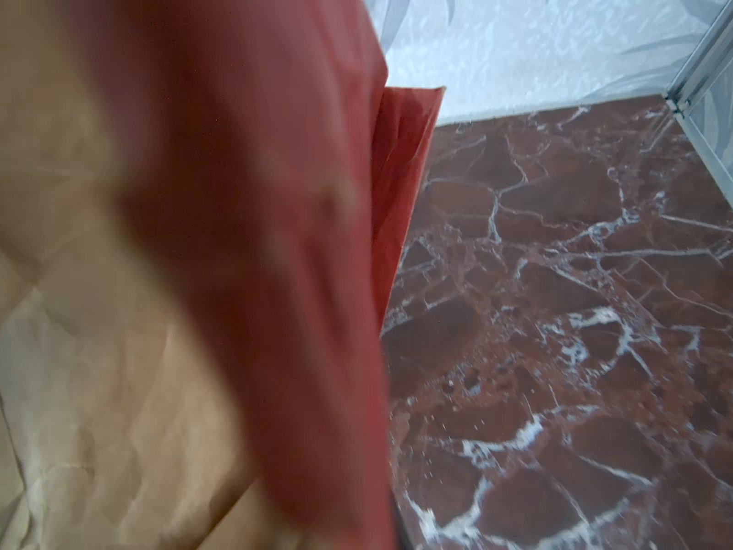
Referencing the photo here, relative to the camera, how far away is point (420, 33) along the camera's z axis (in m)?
0.456

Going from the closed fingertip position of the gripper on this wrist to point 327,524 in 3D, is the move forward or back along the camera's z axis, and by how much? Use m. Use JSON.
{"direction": "back", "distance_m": 0.033}

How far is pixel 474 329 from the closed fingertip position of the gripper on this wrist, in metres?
0.315

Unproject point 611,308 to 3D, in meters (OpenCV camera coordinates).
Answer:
(0.282, 0.036, 0.368)

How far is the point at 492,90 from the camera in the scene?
0.528m

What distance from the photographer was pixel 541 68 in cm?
50.0

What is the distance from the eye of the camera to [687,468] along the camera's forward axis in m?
0.298

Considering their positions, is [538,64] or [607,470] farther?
[538,64]

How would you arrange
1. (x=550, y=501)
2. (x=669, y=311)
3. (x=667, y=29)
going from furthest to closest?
(x=667, y=29) → (x=669, y=311) → (x=550, y=501)

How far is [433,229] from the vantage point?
449 mm

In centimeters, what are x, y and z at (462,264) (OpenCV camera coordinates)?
(12.7, -1.3, 41.9)

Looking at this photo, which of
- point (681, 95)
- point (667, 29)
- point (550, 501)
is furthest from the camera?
point (681, 95)

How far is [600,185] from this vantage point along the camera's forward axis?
44.1 cm

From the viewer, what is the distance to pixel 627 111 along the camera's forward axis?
1.597 ft

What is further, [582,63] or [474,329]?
[582,63]

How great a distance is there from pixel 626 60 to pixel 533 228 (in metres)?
0.308

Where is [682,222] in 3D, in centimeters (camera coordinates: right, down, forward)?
(39.0, -6.0, 40.0)

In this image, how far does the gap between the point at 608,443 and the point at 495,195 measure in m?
0.304

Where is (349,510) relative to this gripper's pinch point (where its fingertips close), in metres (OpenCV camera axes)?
(-0.006, 0.072, 0.077)

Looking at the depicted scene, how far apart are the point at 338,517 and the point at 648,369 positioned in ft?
1.343

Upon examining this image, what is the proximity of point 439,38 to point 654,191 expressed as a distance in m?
0.354

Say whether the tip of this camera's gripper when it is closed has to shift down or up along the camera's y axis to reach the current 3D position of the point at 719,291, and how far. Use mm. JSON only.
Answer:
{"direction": "up", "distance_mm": 34}

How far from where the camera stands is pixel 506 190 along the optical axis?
18.10 inches

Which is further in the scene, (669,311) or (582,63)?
(582,63)

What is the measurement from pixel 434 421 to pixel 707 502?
238mm

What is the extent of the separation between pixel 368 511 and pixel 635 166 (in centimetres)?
53.0

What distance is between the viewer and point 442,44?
0.469m
